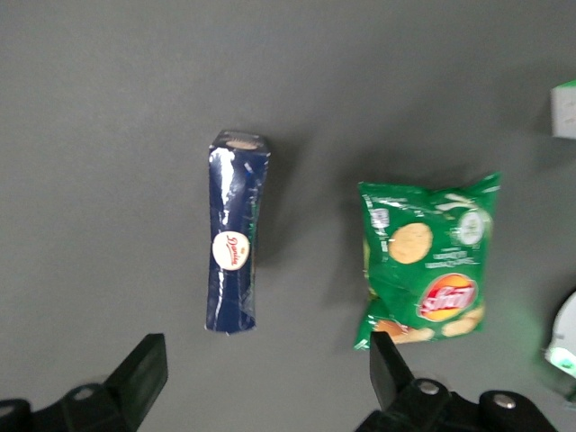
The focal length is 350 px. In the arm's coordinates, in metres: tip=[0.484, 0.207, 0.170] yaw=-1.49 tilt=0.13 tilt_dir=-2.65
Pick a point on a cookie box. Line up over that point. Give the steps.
Cookie box: pixel (234, 234)
Spot straight below the gripper: (267, 217)
Gap right in the picture ≈ -0.024 m
Gap up in the picture ≈ 0.015 m, ignoring height (the point only appears below the landing spot because of the viewpoint)
Picture right, in the arm's axes = (cos(yaw), sin(yaw)) = (cos(-1.49), sin(-1.49)) = (0.081, -0.997)
Picture up, in the arm's axes = (-sin(yaw), cos(yaw)) = (0.997, 0.081)
Move = gap right * picture right + gap up * picture up = -0.024 * (0.081, -0.997) + 0.015 * (0.997, 0.081) = (0.013, 0.025) m
Goal = tip + move = (0.484, 0.207) + (0.013, 0.025) = (0.497, 0.232) m
Length of the move = sqrt(0.013^2 + 0.025^2) = 0.028 m
Lined up already (within 0.02 m)? 0.028 >= 0.02, so no
